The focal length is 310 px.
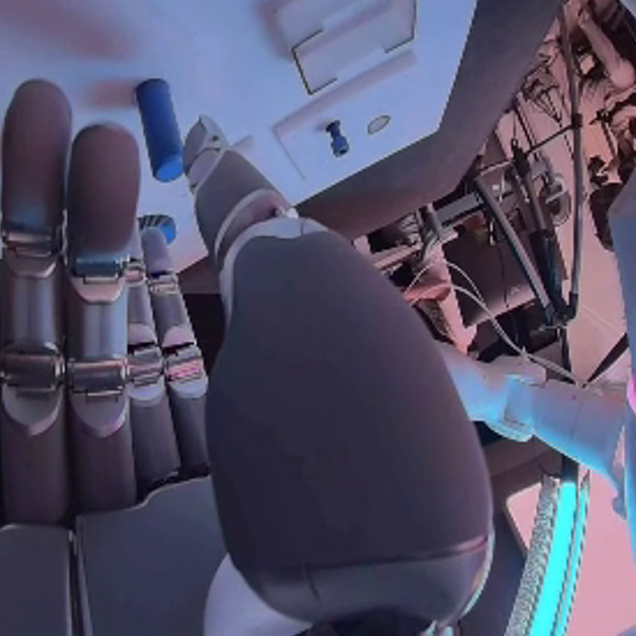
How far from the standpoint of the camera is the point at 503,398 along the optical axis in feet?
1.571

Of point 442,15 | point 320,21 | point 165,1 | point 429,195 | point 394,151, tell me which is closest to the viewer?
point 165,1

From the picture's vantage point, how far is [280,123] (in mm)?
204

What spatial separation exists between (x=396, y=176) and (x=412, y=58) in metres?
0.260

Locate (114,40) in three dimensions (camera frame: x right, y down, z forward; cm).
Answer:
(-7.9, -9.4, 8.8)

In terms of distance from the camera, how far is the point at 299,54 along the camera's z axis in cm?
12.7

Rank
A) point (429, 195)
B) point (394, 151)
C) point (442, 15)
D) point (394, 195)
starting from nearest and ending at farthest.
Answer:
1. point (442, 15)
2. point (394, 151)
3. point (394, 195)
4. point (429, 195)

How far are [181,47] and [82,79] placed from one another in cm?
4.8

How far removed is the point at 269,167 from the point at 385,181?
0.798 ft

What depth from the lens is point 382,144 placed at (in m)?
0.307

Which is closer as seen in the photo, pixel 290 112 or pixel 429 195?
pixel 290 112

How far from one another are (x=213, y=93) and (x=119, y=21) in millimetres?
69

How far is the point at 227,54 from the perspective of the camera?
128 millimetres

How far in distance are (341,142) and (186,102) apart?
0.385 ft

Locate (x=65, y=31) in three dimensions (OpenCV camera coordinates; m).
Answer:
(-0.091, -0.091, 0.071)

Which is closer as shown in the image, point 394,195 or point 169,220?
point 169,220

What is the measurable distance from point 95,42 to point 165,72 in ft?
0.126

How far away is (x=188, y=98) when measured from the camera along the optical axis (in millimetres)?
142

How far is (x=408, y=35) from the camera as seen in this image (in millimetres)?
141

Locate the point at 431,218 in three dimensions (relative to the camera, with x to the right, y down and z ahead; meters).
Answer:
(0.517, -0.342, 1.347)

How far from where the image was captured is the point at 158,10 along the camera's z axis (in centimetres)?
8.9

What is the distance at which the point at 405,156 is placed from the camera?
0.381 metres

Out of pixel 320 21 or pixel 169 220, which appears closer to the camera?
pixel 320 21
